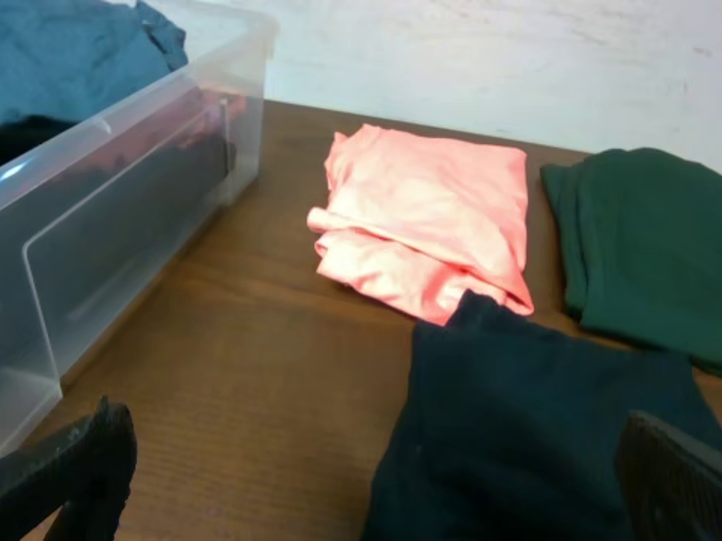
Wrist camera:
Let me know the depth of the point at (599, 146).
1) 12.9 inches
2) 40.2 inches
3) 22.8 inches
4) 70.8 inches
3) 22.8 inches
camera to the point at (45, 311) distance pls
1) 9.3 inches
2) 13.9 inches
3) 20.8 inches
1) 9.3 inches
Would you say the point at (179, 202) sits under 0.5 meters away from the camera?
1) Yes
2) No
1) Yes
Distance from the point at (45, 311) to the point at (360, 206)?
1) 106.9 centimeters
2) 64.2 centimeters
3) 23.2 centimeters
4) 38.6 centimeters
3) 23.2 centimeters
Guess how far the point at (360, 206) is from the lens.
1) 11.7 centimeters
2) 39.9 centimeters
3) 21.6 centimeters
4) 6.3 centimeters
2) 39.9 centimeters
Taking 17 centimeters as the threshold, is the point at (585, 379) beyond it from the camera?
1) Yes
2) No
1) Yes
